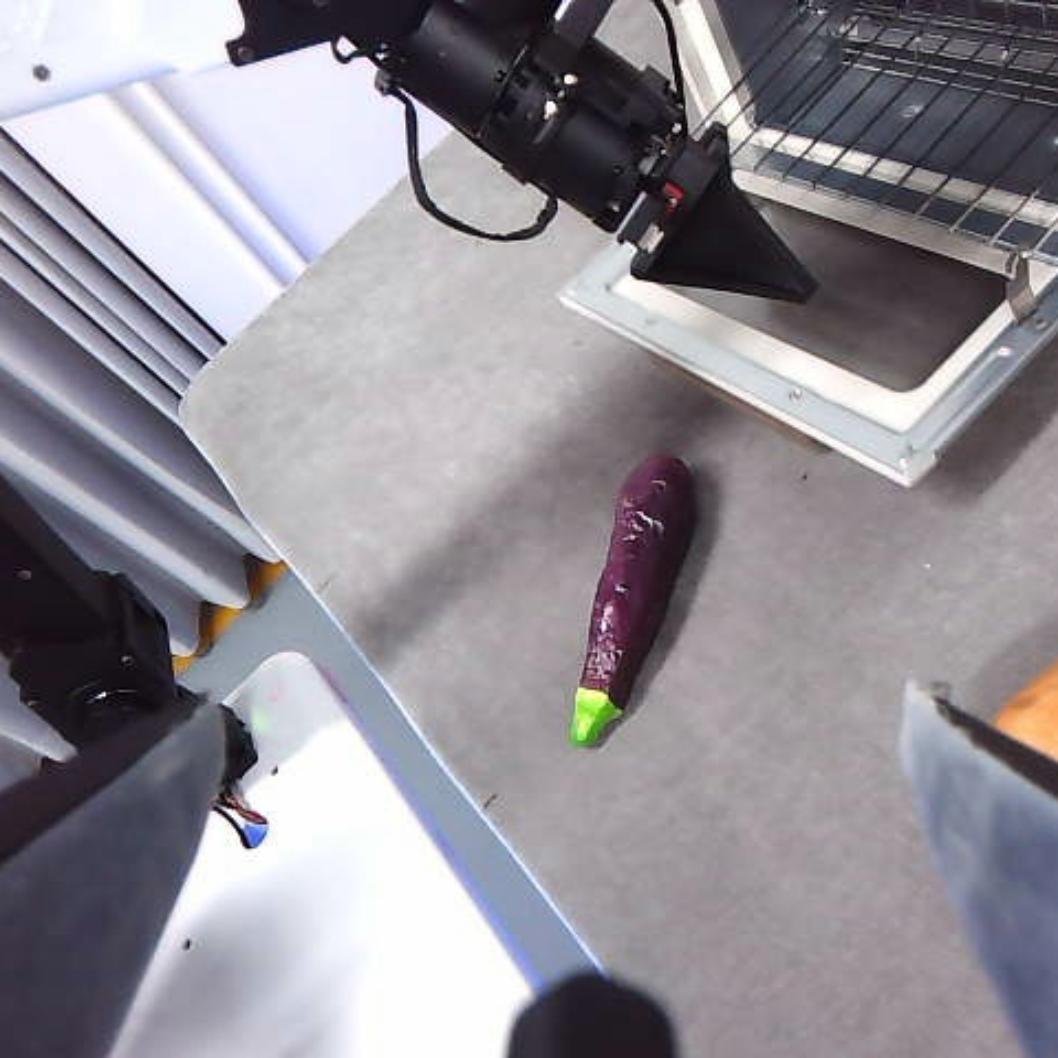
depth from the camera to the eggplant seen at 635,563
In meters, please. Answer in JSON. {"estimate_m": 0.534}
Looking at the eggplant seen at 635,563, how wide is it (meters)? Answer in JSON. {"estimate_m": 0.039}
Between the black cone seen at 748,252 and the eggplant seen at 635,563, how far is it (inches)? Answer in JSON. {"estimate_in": 6.7}
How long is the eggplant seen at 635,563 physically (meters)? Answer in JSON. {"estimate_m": 0.162}
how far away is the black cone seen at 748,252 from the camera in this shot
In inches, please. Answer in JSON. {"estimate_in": 18.4}
